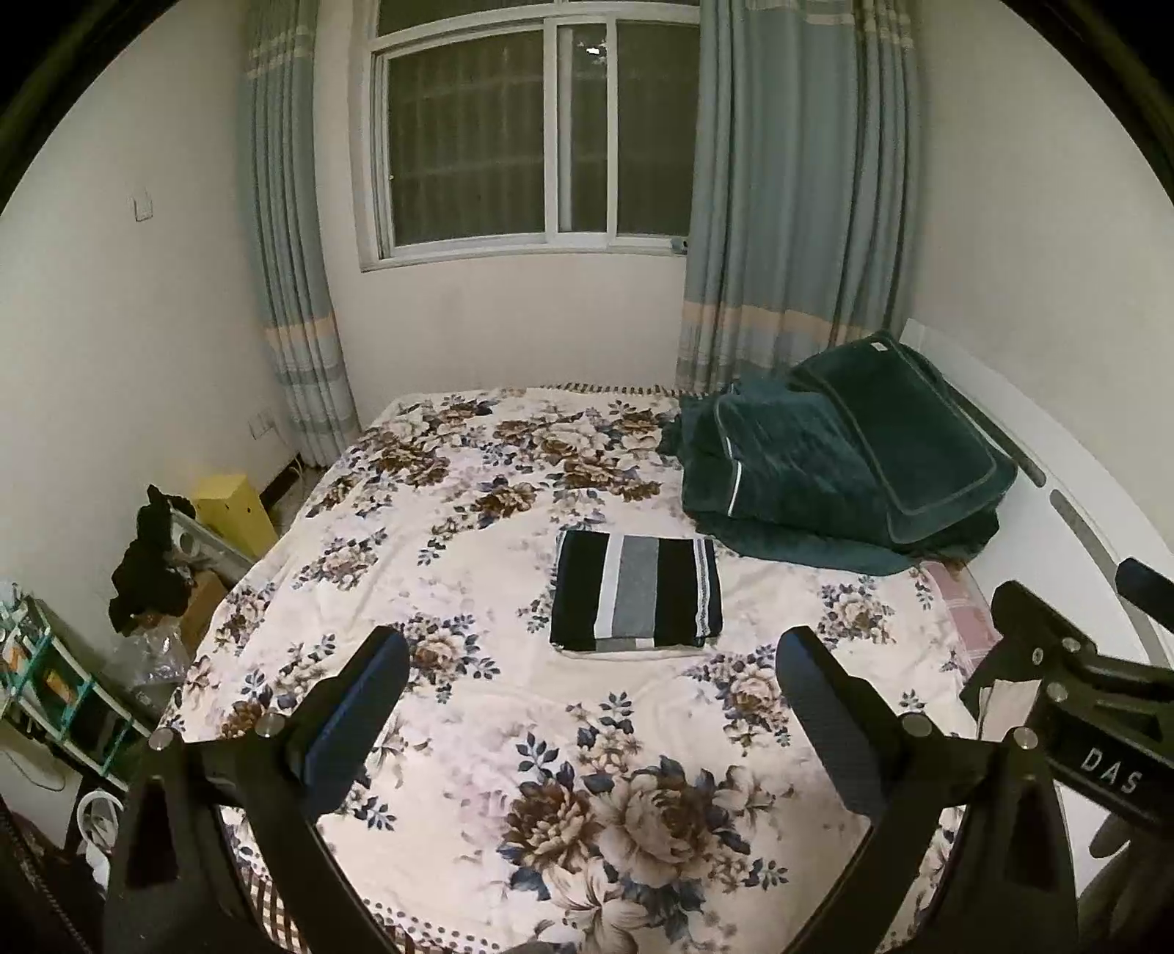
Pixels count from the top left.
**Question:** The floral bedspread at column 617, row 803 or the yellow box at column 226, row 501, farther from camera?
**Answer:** Farther: the yellow box

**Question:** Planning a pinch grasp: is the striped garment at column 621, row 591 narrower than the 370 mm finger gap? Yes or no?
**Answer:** yes

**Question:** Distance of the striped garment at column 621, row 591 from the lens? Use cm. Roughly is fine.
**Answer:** Depth: 70 cm.

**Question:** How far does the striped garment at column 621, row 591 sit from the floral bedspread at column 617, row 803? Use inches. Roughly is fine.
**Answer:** Roughly 13 in in a straight line.

